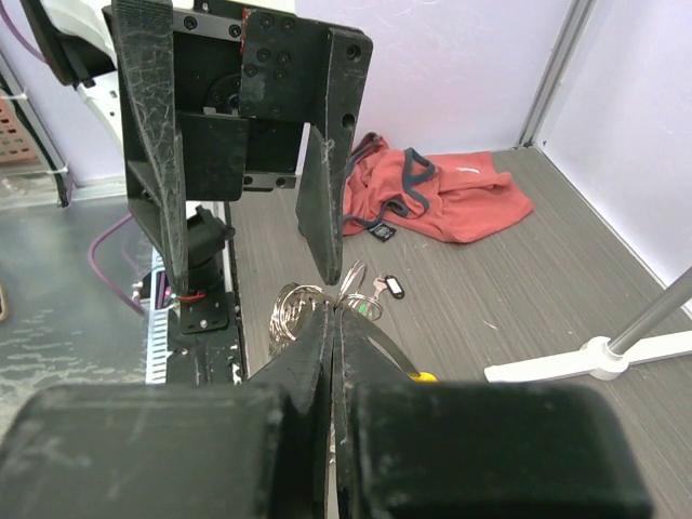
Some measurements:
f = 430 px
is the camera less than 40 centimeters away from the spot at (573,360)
No.
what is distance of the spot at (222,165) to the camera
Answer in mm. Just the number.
226
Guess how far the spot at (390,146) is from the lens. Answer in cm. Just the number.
94.8
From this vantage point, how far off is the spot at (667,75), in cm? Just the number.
67.2
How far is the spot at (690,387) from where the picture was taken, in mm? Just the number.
595
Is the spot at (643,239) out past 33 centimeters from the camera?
Yes.
